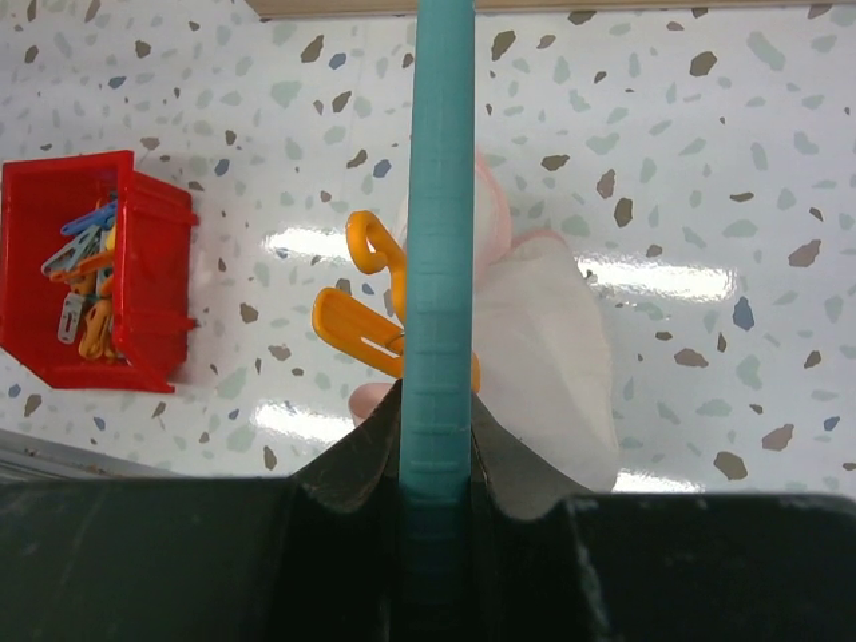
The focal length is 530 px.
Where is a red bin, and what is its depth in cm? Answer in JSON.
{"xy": [46, 193], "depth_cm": 42.0}
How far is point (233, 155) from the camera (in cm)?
44.4
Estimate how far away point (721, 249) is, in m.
0.349
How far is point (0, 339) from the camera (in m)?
0.397
